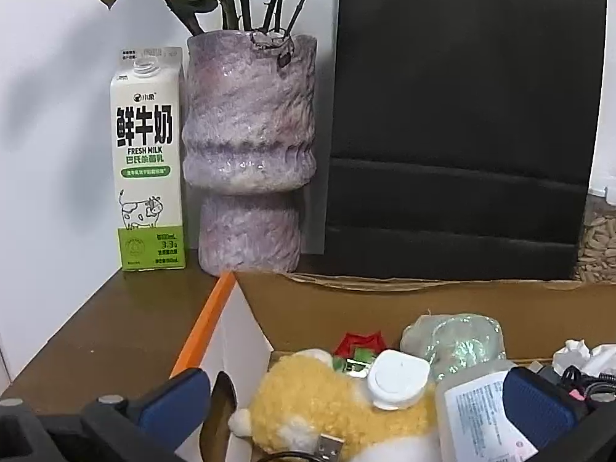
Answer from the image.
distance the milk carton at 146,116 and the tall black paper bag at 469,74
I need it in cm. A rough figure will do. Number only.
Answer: 31
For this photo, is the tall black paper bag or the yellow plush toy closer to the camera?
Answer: yellow plush toy
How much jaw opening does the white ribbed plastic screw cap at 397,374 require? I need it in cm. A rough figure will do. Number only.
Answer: 3
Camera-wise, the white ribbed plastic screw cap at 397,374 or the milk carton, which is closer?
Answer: white ribbed plastic screw cap
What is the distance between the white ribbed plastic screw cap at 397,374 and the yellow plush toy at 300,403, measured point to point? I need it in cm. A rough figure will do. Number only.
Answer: 5
